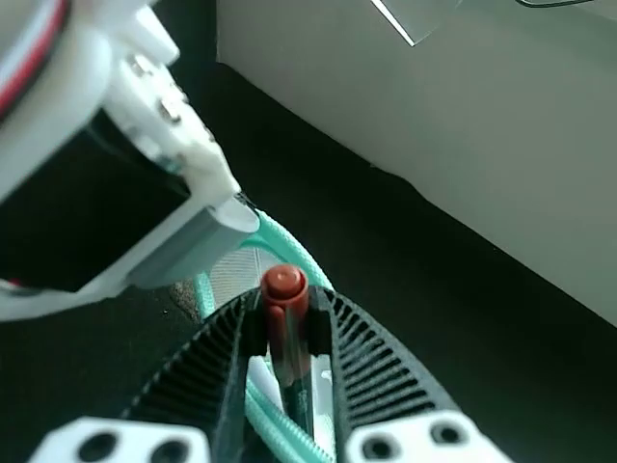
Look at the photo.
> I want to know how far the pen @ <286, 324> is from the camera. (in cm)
12.2 centimeters
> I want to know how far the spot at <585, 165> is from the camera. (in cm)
37.1 centimeters
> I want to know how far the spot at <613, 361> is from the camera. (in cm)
40.3 centimeters
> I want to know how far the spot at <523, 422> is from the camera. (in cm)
35.5 centimeters
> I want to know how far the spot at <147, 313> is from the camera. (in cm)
34.8 centimeters
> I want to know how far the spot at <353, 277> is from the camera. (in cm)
46.1 centimeters
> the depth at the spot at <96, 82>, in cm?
9.6 centimeters
